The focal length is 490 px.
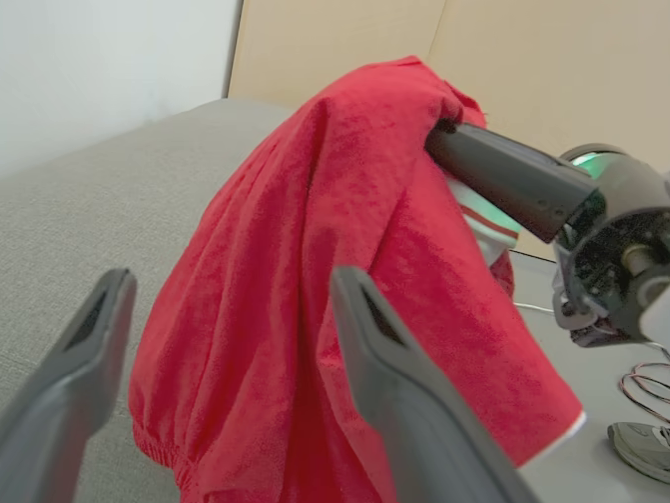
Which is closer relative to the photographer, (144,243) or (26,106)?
(144,243)

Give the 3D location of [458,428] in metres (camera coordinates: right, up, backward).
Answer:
(0.017, -0.024, -0.073)

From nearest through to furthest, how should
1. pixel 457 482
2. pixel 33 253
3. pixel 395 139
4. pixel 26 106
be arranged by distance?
1. pixel 457 482
2. pixel 395 139
3. pixel 33 253
4. pixel 26 106

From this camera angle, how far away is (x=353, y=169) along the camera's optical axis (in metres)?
0.18

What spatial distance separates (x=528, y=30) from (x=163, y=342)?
1337 millimetres

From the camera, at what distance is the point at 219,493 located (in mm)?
208

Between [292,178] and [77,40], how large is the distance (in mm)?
804

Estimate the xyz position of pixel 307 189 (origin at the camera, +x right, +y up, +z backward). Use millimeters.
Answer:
(-11, 24, -190)

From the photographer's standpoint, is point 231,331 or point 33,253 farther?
point 33,253

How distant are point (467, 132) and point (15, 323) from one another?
345 mm

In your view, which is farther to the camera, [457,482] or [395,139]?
[395,139]

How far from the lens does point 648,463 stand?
0.94 meters

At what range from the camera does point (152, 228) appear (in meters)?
0.47

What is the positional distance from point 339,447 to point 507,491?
0.465ft

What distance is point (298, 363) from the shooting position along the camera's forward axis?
0.643 feet

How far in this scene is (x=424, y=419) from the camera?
0.08m

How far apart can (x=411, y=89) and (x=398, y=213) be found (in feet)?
0.17

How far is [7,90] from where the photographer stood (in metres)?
0.64

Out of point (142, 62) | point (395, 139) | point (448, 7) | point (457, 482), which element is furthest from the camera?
point (448, 7)

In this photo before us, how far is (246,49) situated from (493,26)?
2.160 feet

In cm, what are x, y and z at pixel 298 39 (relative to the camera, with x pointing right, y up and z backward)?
(-10.2, 60.0, -137.4)

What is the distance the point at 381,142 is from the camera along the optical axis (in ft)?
0.61

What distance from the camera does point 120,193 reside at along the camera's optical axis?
1.707 feet
